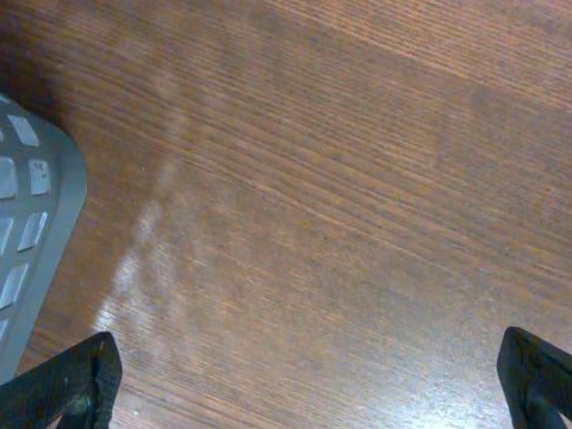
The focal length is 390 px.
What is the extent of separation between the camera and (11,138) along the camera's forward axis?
0.193 metres

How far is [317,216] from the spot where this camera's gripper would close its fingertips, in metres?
0.143

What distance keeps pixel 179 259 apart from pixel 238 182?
6.4 cm

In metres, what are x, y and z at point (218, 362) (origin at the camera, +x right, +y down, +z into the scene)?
(-0.044, 0.098, 0.257)

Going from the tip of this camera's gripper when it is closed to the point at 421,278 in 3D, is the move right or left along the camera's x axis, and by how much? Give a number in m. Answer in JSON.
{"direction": "right", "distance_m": 0.075}

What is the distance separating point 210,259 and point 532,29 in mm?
228

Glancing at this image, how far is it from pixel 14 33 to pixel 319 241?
0.237m

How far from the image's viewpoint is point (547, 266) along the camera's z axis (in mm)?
211

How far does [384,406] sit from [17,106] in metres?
0.278

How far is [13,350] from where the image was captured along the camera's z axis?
0.863 feet

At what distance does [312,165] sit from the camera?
0.231 meters

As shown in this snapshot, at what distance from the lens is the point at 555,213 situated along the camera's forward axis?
20.8cm

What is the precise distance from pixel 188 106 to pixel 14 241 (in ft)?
0.386

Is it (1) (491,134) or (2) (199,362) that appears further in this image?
(2) (199,362)

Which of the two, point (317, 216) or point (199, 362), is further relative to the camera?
point (199, 362)

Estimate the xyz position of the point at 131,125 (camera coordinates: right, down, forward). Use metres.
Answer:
(-0.097, -0.056, 0.250)

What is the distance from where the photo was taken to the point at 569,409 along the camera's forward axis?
0.066 metres

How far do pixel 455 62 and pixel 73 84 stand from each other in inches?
9.25

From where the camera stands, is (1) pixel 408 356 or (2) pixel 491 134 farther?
(1) pixel 408 356

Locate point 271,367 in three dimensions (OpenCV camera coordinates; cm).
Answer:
(-0.9, 9.9, 25.0)

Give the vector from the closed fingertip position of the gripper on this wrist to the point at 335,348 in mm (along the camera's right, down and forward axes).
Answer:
(26, 50, 145)

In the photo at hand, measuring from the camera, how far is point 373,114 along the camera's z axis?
221 mm

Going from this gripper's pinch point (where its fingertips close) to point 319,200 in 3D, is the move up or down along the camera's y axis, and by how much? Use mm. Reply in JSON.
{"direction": "up", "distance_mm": 42}

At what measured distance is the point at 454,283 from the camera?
22.2 centimetres

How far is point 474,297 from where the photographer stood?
0.725ft
